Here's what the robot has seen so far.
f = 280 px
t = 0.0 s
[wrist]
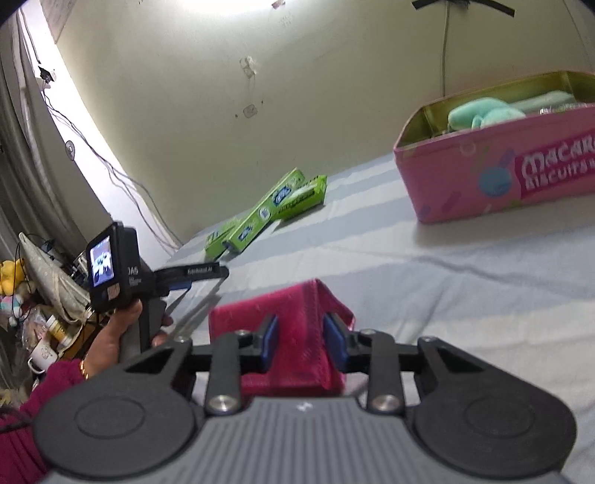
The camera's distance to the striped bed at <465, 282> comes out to 156mm.
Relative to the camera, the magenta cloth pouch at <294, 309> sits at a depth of 142mm.
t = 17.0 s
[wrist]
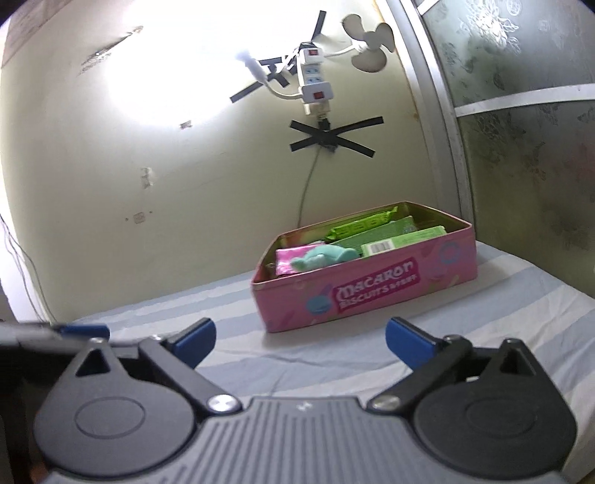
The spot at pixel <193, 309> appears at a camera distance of 497mm.
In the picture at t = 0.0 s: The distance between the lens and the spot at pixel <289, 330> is 138mm.
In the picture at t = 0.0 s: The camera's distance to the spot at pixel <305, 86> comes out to 468mm.
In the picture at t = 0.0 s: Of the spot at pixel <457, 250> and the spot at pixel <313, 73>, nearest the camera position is the spot at pixel <457, 250>.
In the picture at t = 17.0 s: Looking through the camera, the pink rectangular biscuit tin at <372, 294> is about 324mm away.
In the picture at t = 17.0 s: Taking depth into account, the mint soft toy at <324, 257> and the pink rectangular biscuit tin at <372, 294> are 74mm apart.
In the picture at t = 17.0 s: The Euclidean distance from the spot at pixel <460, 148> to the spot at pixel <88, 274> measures 1023mm.
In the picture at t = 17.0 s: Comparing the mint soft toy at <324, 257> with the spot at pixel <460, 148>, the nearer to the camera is the mint soft toy at <324, 257>.
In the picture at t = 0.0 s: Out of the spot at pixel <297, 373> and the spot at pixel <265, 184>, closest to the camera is the spot at pixel <297, 373>.
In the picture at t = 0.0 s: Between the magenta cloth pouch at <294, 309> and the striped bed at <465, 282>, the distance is 110mm.
